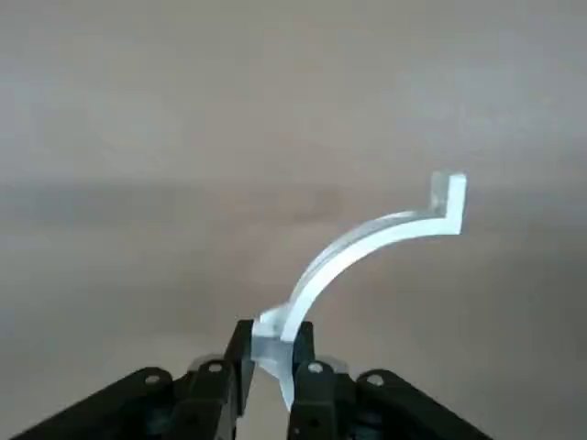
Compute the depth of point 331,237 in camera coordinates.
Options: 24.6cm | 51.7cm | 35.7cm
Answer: 24.6cm
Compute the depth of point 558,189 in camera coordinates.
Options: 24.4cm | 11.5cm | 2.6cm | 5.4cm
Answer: 24.4cm
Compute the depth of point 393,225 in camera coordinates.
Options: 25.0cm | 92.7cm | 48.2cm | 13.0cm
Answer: 13.0cm
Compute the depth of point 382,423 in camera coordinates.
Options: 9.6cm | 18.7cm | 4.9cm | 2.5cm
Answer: 9.6cm
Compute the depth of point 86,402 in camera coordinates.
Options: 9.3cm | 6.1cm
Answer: 9.3cm
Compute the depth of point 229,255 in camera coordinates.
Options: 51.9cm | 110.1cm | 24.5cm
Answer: 24.5cm
